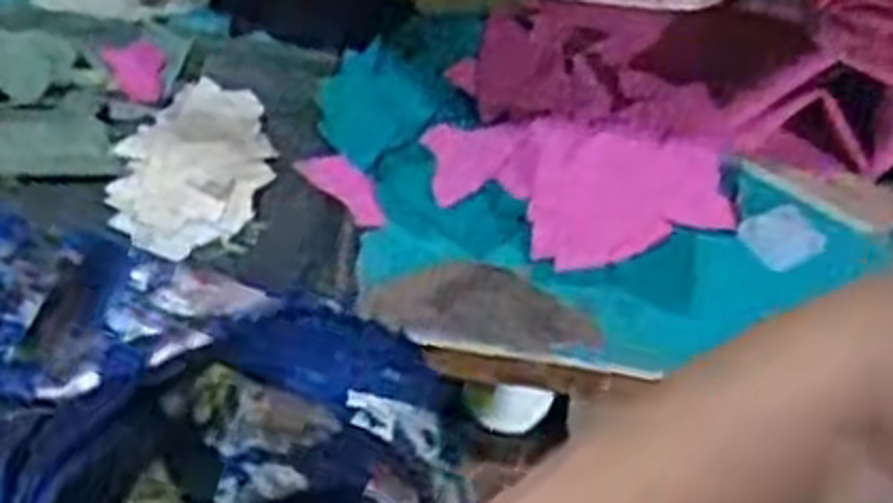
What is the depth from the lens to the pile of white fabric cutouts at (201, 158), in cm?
93.8
